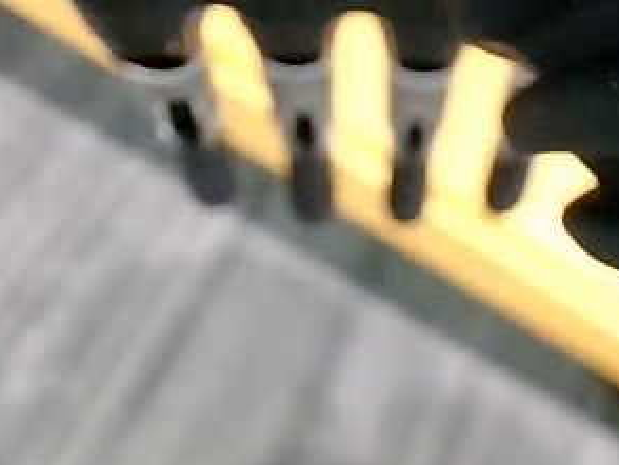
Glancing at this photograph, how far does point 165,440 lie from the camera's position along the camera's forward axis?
445 millimetres

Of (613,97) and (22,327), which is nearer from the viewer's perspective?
(613,97)

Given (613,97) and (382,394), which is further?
(382,394)

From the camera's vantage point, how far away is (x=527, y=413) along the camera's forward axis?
540 millimetres

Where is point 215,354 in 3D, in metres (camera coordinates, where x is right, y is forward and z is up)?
(-0.072, 0.484, -0.094)

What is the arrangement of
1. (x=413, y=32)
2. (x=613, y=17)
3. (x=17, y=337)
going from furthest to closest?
1. (x=17, y=337)
2. (x=413, y=32)
3. (x=613, y=17)

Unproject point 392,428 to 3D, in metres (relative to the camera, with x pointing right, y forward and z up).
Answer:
(0.067, 0.499, -0.159)

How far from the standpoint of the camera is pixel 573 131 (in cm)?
6.7

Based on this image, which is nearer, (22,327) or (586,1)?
(586,1)

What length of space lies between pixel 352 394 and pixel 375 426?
0.032 m

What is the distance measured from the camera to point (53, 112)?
534 mm

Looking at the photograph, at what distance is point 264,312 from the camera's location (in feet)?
1.675

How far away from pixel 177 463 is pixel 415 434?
192 millimetres

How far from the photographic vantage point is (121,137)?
1.775 ft

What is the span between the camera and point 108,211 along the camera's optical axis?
0.511 m

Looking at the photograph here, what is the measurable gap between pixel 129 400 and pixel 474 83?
315 mm

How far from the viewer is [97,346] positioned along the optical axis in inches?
18.20

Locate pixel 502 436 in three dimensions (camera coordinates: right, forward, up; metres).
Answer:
(0.166, 0.523, -0.175)

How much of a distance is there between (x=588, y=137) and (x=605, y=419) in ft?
1.910

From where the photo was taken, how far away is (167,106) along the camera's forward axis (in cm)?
12.6

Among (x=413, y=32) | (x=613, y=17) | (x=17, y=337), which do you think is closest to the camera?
(x=613, y=17)

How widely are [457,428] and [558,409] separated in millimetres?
107

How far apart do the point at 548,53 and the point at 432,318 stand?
502 millimetres
